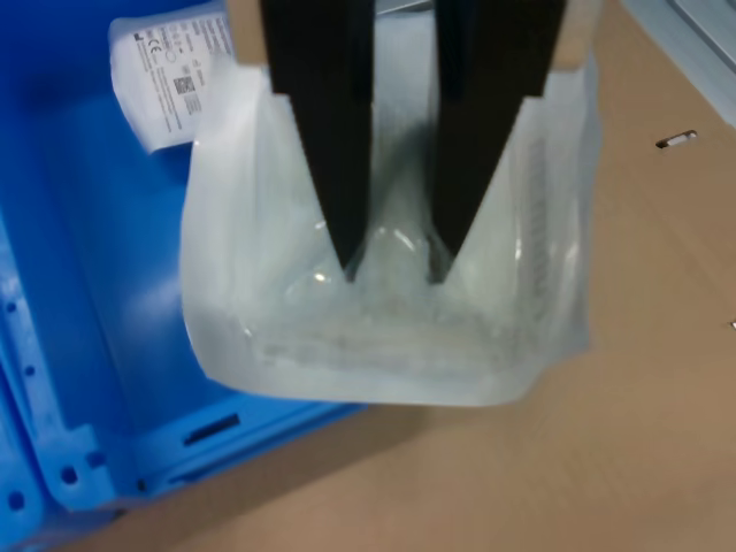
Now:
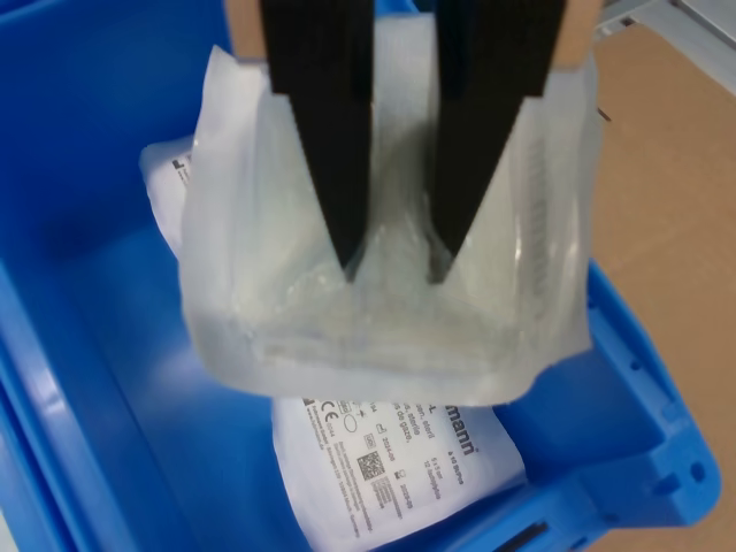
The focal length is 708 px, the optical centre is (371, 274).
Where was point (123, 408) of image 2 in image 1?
[63, 235]
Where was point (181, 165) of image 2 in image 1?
[140, 37]
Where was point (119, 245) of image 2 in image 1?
[85, 109]
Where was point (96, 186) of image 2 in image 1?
[68, 52]
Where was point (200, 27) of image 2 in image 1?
out of view
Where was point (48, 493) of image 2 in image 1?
out of view
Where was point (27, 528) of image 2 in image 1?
out of view
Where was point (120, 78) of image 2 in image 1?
out of view
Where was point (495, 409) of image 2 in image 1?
hidden
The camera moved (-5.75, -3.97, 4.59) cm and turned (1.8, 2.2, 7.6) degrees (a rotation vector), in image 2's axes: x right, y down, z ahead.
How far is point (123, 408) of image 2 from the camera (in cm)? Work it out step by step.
In image 1: (63, 235)
Lens distortion: small
With the camera's turn undone = (63, 235) rotated by (-1.8, -2.2, -7.6) degrees = (29, 300)
Disparity in y = 300 - 408 = -108 px
Pixels from centre = 300 - 274 = 26 px
Depth = (focal length × move down - pixels from centre × move ahead) / disparity = (708 × (-3.97) - 26 × 4.59) / (-108) = (-2810.76 - 119.34) / (-108) = -2930.1 / (-108) = 27.1 cm
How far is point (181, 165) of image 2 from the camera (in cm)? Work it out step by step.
In image 1: (140, 37)
Lens distortion: small
With the camera's turn undone = (140, 37) rotated by (-1.8, -2.2, -7.6) degrees = (84, 93)
Disparity in x = 84 - 181 = -97 px
Pixels from centre = 84 - 371 = -287 px
Depth = (focal length × move right - pixels from centre × move ahead) / disparity = (708 × (-5.75) - (-287) × 4.59) / (-97) = (-4071 - (-1317.33)) / (-97) = -2753.67 / (-97) = 28.4 cm
